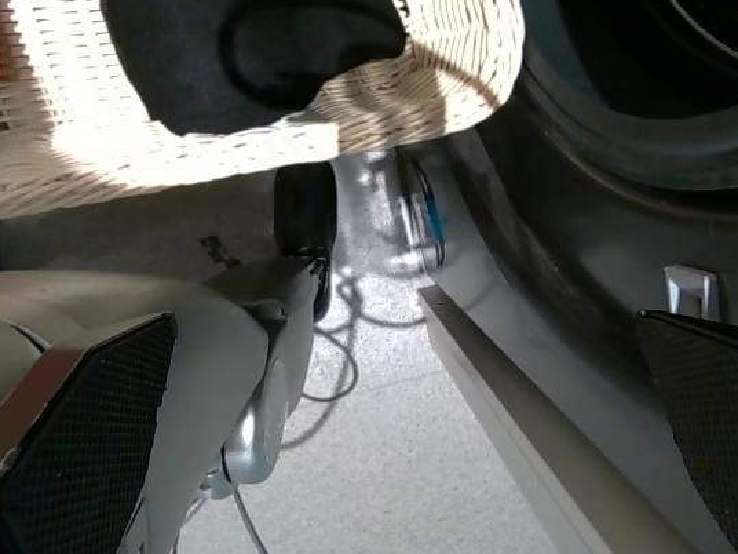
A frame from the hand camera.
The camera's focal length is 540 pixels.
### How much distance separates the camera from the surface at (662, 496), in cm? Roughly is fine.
About 19cm

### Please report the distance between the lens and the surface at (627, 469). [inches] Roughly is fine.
About 8in

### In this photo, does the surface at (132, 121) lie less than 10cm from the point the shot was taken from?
No

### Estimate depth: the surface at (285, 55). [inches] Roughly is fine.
About 9in

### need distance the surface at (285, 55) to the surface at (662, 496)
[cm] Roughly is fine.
About 22cm

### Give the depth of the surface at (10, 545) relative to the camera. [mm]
About 62mm

